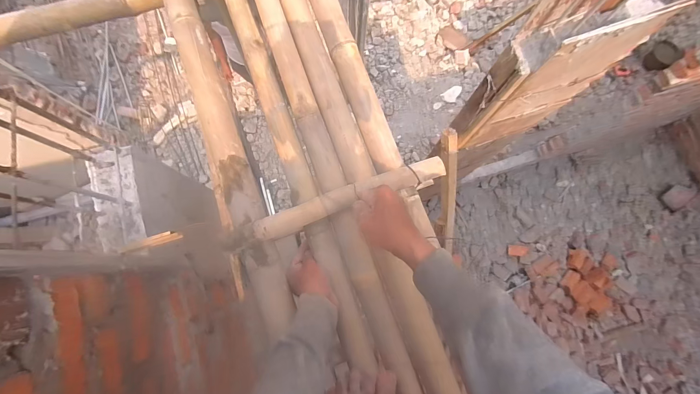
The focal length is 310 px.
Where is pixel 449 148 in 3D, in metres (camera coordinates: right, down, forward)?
(0.377, -0.183, 1.173)

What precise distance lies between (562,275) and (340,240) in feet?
7.960

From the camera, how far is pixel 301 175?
0.578 metres

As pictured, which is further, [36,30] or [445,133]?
[445,133]

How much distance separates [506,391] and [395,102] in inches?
100.37

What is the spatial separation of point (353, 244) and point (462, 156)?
1.056m

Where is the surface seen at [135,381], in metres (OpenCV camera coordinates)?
(-0.328, 0.282, 0.474)

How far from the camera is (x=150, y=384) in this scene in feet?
1.654

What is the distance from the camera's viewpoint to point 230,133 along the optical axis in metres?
0.580

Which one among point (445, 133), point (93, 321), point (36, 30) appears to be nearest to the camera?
point (93, 321)

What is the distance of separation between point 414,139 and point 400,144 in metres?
0.117

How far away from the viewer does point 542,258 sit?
93.02 inches

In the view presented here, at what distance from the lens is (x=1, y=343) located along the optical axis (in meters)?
0.319

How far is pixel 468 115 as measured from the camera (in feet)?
3.506

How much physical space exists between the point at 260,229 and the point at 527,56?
72.6 cm

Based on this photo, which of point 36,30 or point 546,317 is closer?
point 36,30

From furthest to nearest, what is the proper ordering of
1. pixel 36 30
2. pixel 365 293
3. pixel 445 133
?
pixel 445 133, pixel 36 30, pixel 365 293

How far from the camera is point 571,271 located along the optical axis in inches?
91.90

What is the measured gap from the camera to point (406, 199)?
22.34 inches

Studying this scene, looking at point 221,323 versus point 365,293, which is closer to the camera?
point 365,293

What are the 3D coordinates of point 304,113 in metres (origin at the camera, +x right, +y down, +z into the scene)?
(-0.087, -0.160, 0.591)

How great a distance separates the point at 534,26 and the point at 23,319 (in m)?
1.033

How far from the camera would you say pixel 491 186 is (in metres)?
2.511
